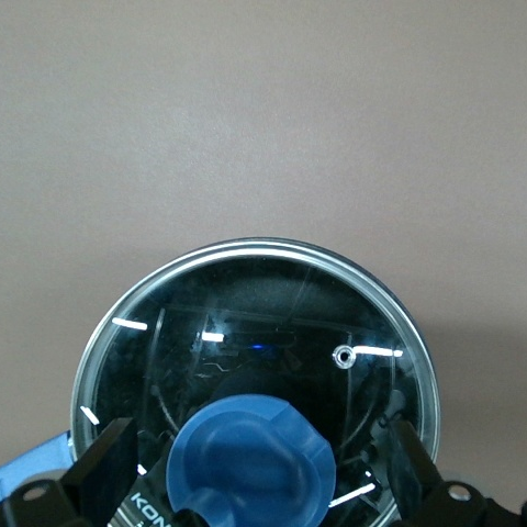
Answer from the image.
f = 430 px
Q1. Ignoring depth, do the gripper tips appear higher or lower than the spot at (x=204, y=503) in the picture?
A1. Higher

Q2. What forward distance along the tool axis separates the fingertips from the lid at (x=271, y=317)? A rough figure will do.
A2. About 2 in

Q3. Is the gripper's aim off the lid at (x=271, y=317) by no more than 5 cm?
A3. Yes

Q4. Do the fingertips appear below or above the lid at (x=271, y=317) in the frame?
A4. Below

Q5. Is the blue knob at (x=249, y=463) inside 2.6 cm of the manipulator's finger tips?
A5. Yes

